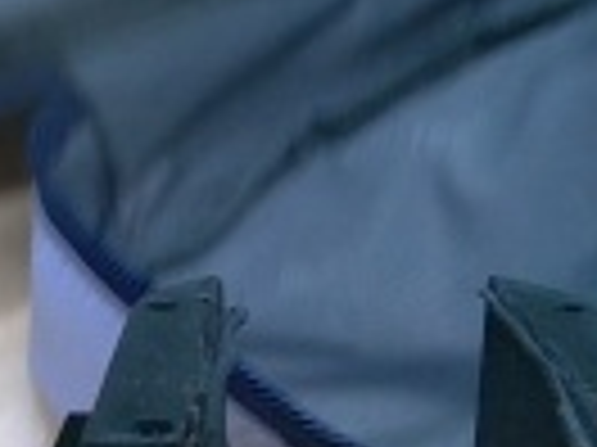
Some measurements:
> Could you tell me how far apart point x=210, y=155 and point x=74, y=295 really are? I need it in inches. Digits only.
2.6
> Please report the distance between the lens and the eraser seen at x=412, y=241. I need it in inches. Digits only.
eraser not visible
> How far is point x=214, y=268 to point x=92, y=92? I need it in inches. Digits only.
1.6
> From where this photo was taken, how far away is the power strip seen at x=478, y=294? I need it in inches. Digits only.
no power strip visible
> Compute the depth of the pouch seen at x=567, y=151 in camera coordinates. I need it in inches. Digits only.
8.5
